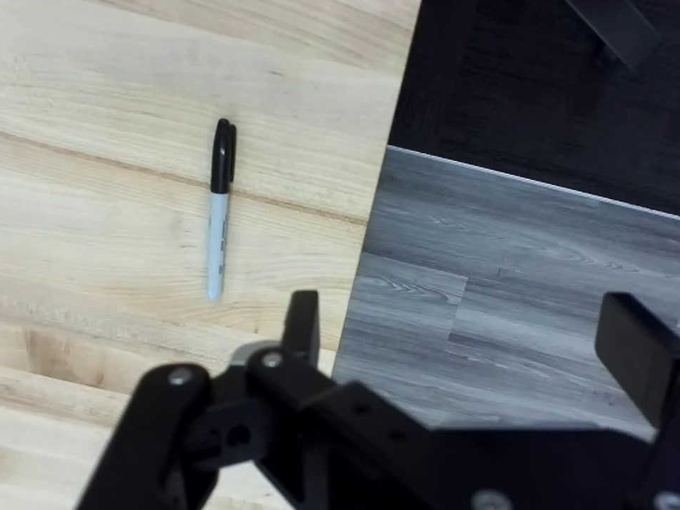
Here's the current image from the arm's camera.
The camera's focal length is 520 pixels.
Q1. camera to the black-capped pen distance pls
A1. The depth is 0.373 metres.

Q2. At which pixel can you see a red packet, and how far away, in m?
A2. The camera can't see the red packet from here.

